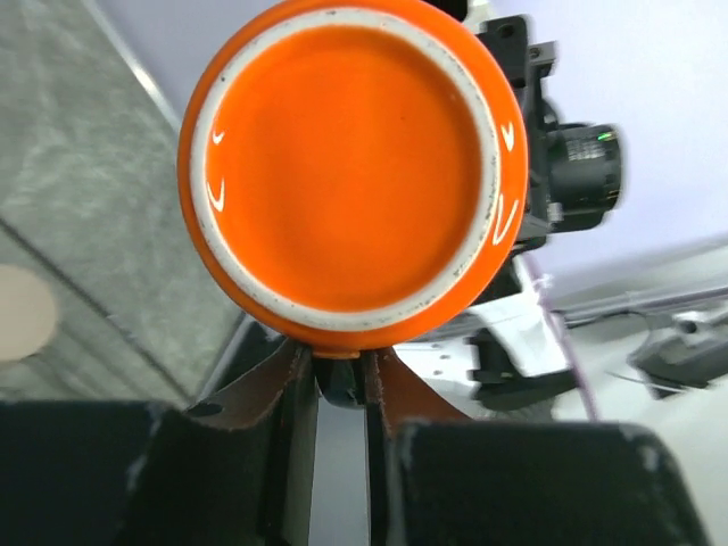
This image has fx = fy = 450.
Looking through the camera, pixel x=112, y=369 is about 0.480 m away.
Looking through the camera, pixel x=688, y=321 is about 0.731 m away.
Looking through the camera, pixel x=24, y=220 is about 0.439 m away.
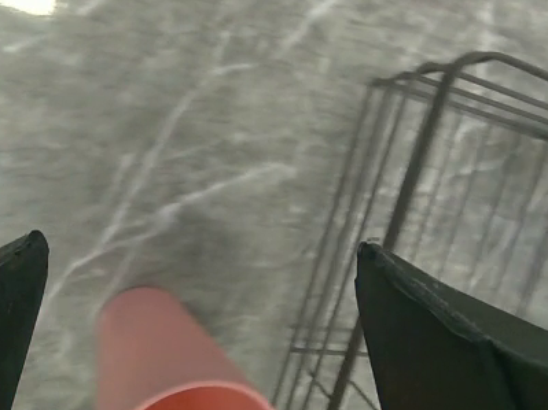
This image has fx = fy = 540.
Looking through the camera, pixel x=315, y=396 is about 0.434 m away.
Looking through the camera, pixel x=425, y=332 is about 0.102 m away.
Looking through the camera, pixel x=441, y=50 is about 0.390 m away.
